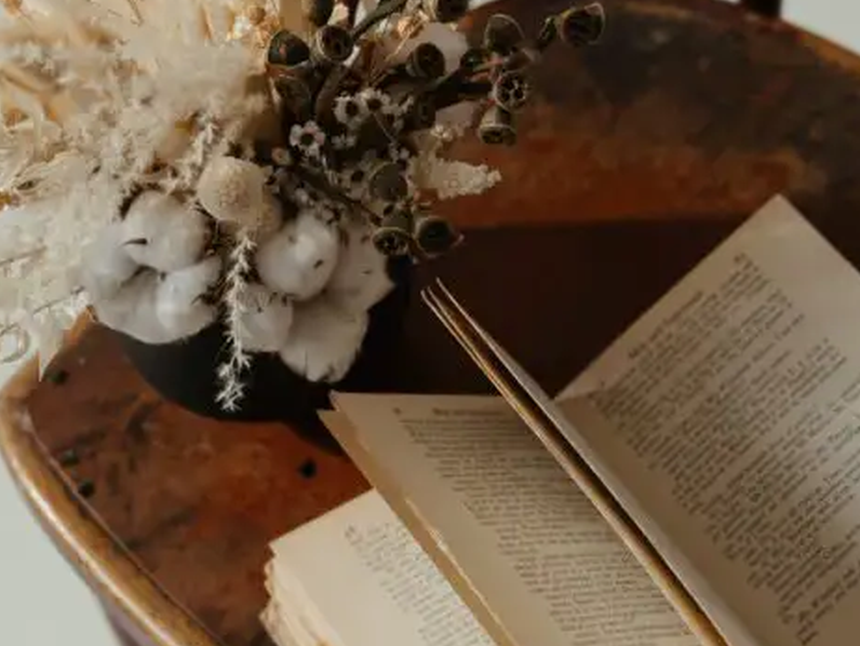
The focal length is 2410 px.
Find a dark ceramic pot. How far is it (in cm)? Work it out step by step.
Pixel: (268, 369)
Opposite edges: (146, 382), (399, 352)
Apparent size = sqrt((399 - 146)^2 + (382 - 352)^2) = 255 px
True size: about 8.5 cm
Depth = focal length * true size / apparent size = 2410 * 8.5 / 255 = 80.3 cm
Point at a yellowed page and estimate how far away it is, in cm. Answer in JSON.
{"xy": [823, 464], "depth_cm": 78.1}
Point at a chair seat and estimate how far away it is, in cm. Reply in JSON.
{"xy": [550, 304], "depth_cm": 87.2}
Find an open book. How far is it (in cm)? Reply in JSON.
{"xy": [669, 581], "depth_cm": 69.1}
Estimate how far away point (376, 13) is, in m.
0.717
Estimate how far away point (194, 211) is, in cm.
71.4
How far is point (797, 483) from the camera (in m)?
0.779
